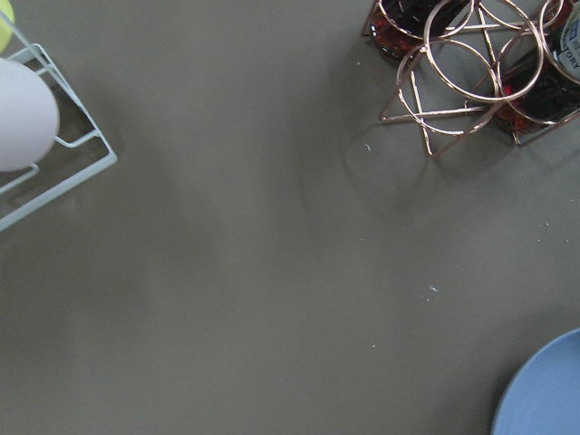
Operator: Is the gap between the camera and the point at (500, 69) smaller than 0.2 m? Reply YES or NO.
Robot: NO
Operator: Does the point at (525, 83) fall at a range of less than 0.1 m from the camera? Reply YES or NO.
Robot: NO
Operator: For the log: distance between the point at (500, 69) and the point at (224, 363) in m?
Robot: 0.336 m
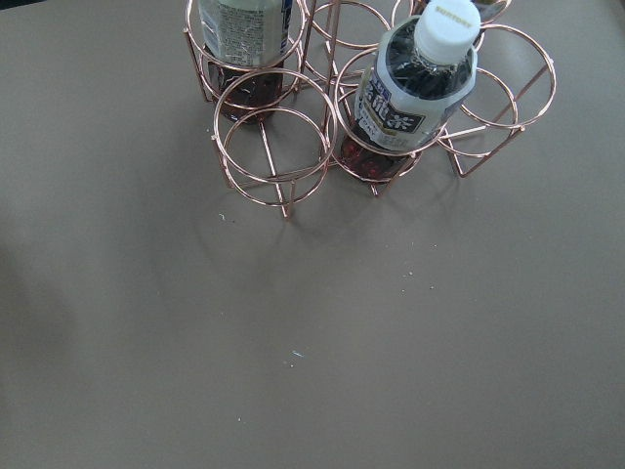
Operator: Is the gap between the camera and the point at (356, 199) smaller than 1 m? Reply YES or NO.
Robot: YES
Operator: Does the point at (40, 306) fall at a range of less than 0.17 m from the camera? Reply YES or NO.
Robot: NO
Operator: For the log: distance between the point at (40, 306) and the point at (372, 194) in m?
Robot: 0.304 m
